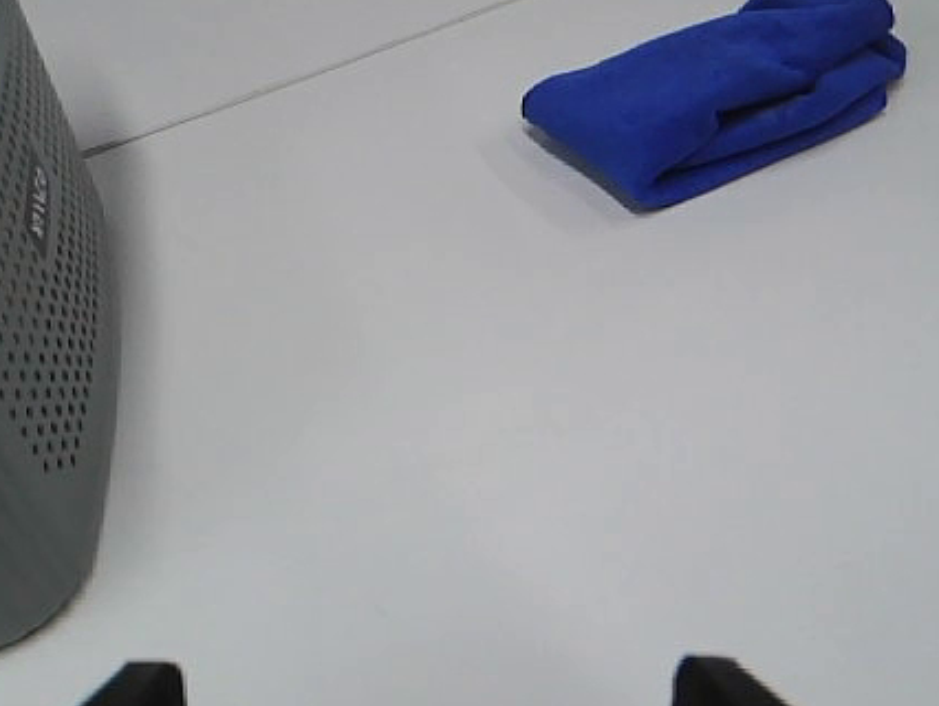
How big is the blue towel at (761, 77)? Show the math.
Actual size: about 17.9 cm
Edges: (573, 157), (892, 23)
Apparent size = sqrt((892 - 573)^2 + (157 - 23)^2) = 346 px
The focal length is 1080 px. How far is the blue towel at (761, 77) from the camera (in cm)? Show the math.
Distance from the camera = focal length * actual size / apparent size = 1080 * 17.9 / 346 = 55.9 cm
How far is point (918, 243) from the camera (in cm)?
52.3
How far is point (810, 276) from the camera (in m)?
0.519
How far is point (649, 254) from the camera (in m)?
0.548
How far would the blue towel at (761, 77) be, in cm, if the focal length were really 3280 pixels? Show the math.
Distance from the camera = focal length * actual size / apparent size = 3280 * 17.9 / 346 = 169.7 cm
